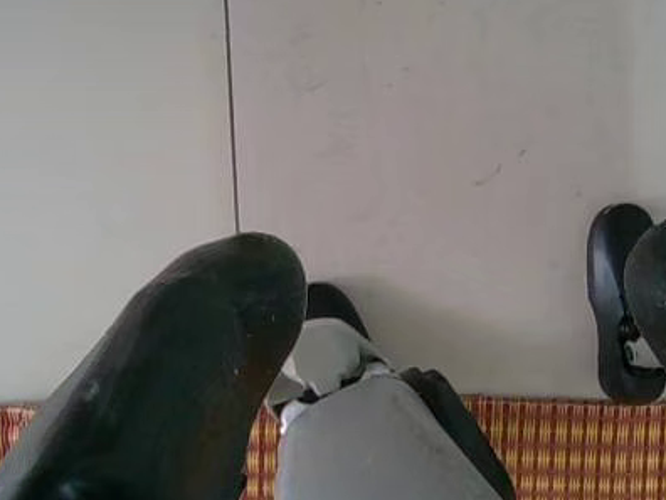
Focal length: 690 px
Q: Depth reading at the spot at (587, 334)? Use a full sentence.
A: The camera sees the spot at (587, 334) at a depth of 66.4 centimeters.
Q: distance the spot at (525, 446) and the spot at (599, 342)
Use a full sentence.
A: In the real scene, the spot at (525, 446) and the spot at (599, 342) are separated by 12.7 centimeters, point to point.
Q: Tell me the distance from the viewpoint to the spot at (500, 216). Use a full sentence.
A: The image puts the spot at (500, 216) at a depth of 65.9 centimeters.
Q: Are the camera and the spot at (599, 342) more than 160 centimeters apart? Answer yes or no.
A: no
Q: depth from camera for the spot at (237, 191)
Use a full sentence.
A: The distance between the camera and the spot at (237, 191) comes out to 65.6 centimeters.
